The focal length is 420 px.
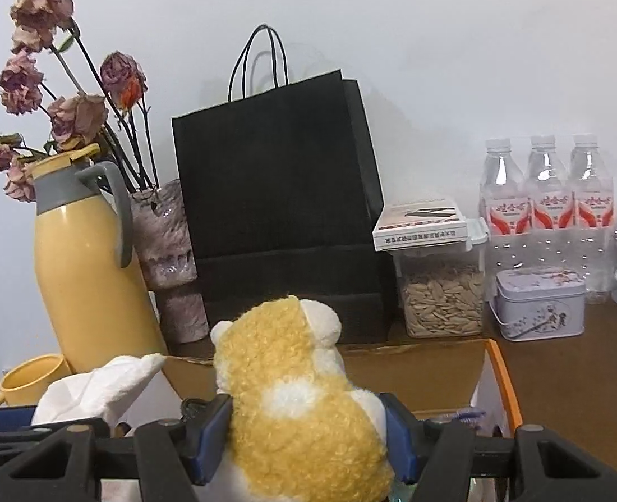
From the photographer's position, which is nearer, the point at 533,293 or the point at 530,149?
the point at 533,293

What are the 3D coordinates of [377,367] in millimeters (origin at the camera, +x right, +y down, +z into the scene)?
(59, 99, 344)

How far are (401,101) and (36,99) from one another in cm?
55.5

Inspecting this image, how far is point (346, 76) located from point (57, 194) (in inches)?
16.13

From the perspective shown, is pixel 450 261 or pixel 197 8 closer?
pixel 450 261

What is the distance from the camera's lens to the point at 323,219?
496 millimetres

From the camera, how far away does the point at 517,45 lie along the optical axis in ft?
1.536

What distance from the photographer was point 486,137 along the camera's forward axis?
51.7 centimetres

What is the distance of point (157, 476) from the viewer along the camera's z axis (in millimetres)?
65

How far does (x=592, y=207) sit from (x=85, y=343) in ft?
2.148

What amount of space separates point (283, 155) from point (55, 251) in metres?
0.299

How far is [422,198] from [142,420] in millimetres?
448

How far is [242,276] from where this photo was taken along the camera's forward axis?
21.77 inches

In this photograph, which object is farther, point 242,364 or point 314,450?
point 242,364

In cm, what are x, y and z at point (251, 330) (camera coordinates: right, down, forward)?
(-2.1, 2.8, 14.8)

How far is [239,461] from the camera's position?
0.109 m

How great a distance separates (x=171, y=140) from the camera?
659mm

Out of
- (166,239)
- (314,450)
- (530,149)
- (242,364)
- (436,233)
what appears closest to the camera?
(314,450)

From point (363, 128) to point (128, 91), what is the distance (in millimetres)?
278

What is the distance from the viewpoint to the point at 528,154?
1.649 ft

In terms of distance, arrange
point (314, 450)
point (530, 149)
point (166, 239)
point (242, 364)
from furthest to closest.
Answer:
1. point (166, 239)
2. point (530, 149)
3. point (242, 364)
4. point (314, 450)

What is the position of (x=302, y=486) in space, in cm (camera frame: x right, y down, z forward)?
(-0.2, 6.4, 10.1)

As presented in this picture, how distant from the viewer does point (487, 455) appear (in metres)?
0.081
